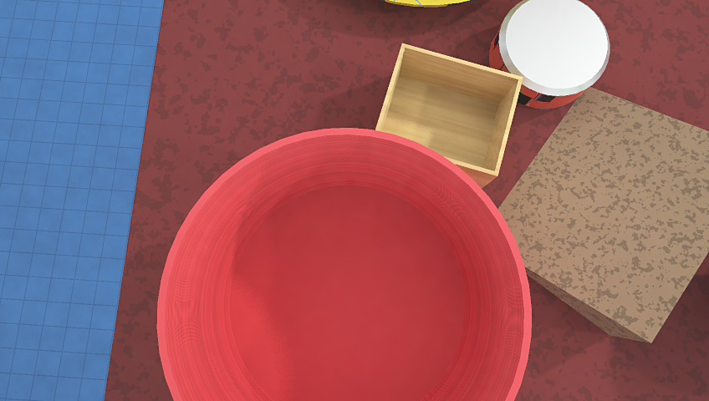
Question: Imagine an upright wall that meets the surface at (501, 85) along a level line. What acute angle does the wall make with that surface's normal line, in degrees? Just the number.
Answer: 90

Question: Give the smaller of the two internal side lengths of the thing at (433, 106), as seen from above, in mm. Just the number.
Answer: 70

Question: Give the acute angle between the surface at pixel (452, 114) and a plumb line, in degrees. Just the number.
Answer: 90

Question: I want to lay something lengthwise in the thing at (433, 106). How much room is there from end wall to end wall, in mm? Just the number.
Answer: 84

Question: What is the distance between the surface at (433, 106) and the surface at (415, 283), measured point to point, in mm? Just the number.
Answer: 142

